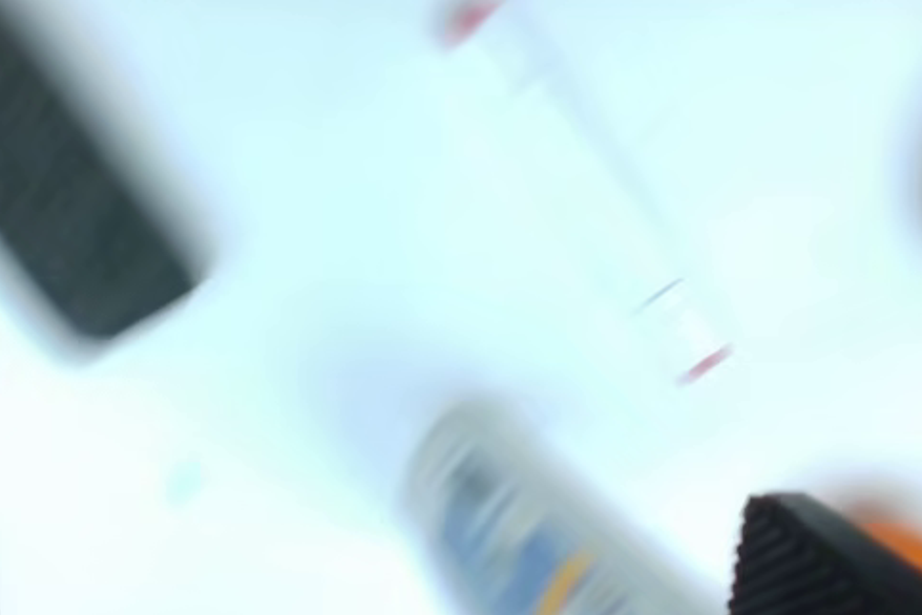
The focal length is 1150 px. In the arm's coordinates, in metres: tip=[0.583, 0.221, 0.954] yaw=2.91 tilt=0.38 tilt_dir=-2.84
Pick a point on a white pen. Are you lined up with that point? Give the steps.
White pen: pixel (583, 184)
Spot straight below the gripper: (85, 208)
Error right in the picture ≈ 0.155 m
Error up in the picture ≈ -0.001 m
Picture right, in the arm's axes = (cos(yaw), sin(yaw)) = (cos(2.91), sin(2.91)) = (-0.973, 0.230)
Picture up, in the arm's axes = (-sin(yaw), cos(yaw)) = (-0.230, -0.973)
Move = error right × picture right + error up × picture up = 0.155 × (-0.973, 0.230) + (-0.001) × (-0.230, -0.973) = (-0.151, 0.037) m
New position = tip + move = (0.583, 0.221) + (-0.151, 0.037) = (0.432, 0.258) m
Length of the move = √((-0.151)² + 0.037²) = 0.155 m
Lined up (within 0.02 m)? 0.155 ≥ 0.02, so no
